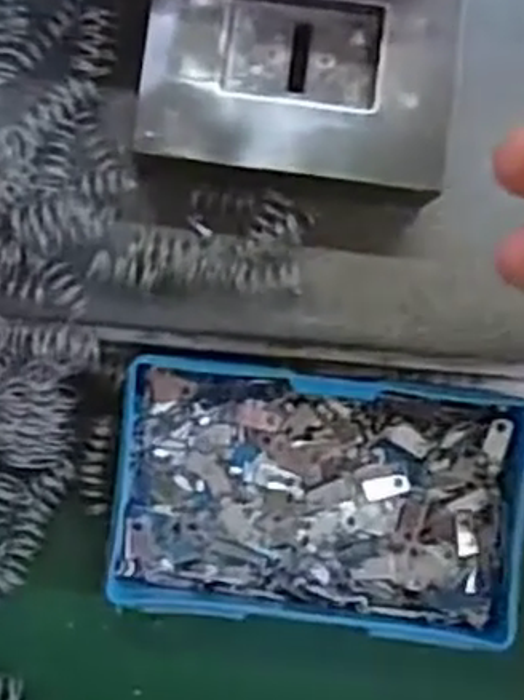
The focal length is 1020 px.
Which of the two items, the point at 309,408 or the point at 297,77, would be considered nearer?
the point at 297,77

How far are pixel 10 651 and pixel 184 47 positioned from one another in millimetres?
183

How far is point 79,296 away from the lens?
274 millimetres

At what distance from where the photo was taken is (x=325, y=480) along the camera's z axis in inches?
12.10

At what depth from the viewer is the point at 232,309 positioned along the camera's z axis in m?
0.284

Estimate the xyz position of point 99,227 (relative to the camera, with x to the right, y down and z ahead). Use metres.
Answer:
(-0.044, -0.033, 0.273)

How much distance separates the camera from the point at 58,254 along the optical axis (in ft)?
0.889

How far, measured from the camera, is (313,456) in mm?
307

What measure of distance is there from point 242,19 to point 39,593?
0.578ft

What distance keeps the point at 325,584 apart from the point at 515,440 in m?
0.069

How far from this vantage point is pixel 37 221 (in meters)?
0.264

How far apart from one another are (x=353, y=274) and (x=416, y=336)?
1.01 inches

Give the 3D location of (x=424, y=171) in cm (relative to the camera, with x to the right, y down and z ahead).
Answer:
(4.1, -4.5, 26.1)

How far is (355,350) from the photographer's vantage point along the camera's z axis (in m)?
0.295

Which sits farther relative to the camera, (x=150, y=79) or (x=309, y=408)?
(x=309, y=408)

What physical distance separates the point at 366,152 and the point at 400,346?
2.39 inches

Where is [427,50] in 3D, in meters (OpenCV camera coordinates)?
(0.042, -0.077, 0.263)

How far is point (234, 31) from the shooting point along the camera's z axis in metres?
0.264

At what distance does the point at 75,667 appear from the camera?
308 mm

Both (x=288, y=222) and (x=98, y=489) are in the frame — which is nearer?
(x=288, y=222)

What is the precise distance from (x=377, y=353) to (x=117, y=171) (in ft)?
0.297
